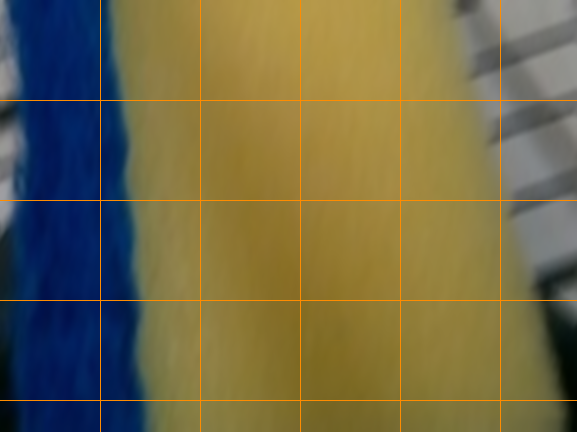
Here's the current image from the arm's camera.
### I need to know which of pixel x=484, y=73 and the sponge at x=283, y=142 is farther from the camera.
pixel x=484, y=73

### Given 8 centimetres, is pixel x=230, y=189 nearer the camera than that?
yes

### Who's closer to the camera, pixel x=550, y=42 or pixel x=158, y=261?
pixel x=158, y=261

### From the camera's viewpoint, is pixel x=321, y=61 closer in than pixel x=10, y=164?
yes

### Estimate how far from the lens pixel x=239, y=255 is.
4.7 centimetres

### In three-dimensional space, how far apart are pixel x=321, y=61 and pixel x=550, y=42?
19.0 centimetres

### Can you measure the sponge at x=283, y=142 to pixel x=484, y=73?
18.2 centimetres

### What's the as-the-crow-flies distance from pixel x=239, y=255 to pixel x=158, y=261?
0.6 centimetres

